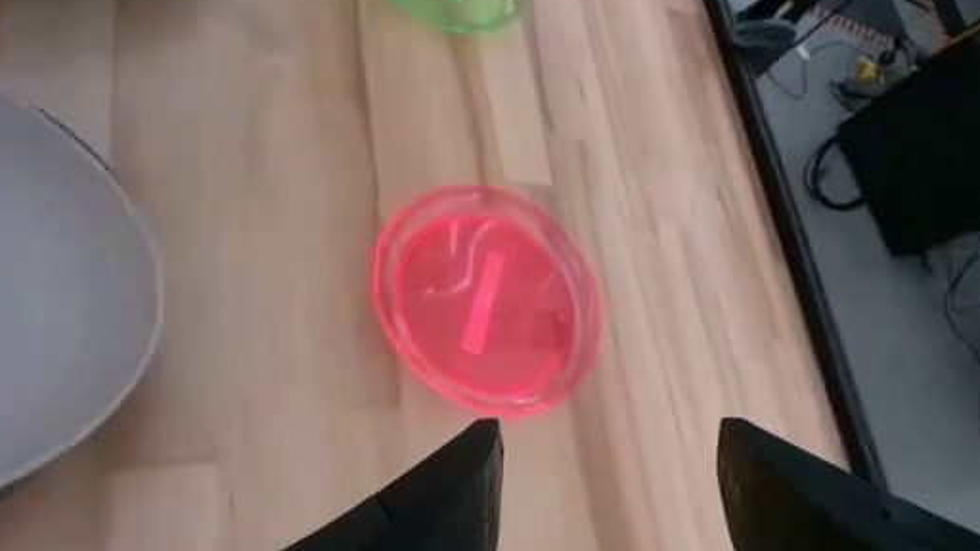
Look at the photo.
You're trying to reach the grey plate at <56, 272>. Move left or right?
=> Left.
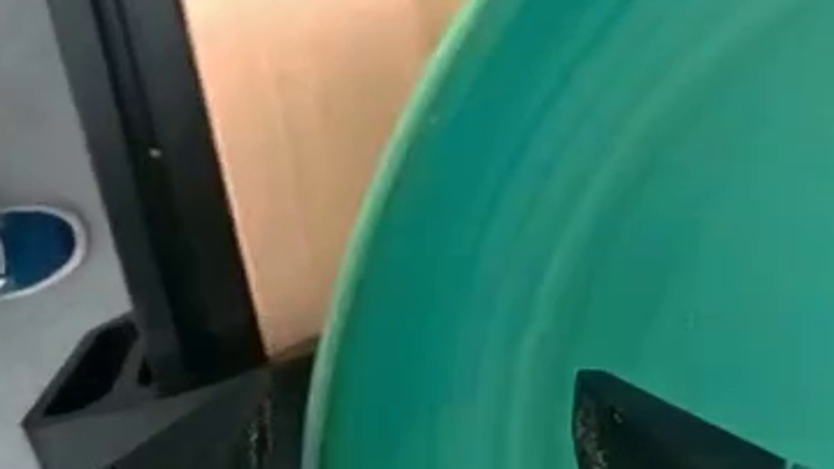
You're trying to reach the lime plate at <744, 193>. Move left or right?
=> Right.
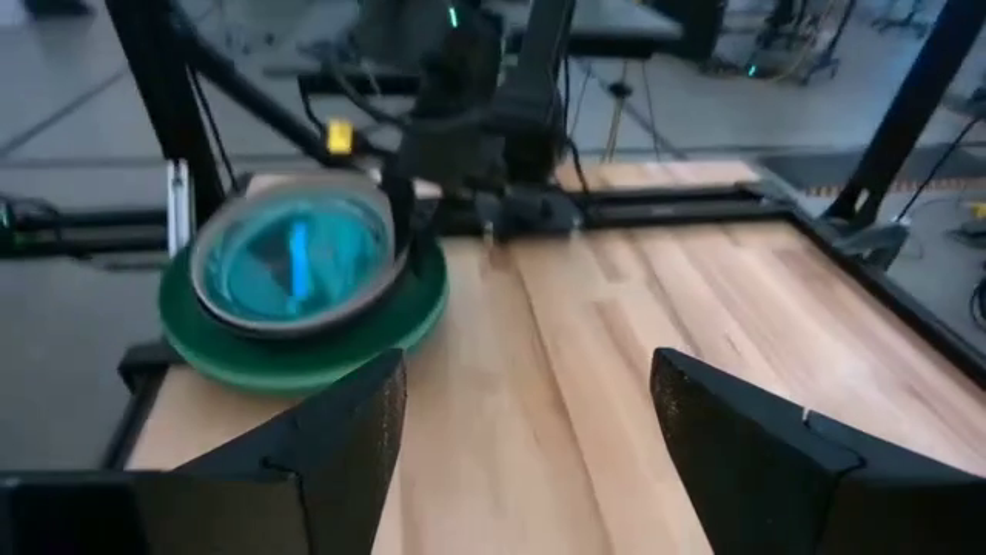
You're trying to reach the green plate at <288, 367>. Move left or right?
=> Left.
